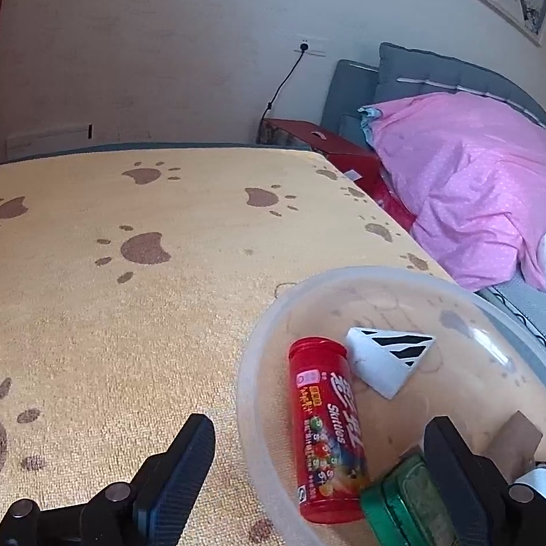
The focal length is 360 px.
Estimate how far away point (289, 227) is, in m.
0.314
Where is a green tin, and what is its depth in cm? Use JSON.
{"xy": [419, 519], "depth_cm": 11.8}
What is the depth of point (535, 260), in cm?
105.9
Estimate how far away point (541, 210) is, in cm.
103.4
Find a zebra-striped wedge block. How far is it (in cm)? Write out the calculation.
Location: (387, 357)
Edges: (353, 327), (413, 371)
Span in the image = sqrt((413 - 353)^2 + (371 - 327)^2) = 74 px
Physical span: about 4.0 cm
Depth = focal length * physical span / span in the image = 360 * 4.0 / 74 = 19.5 cm
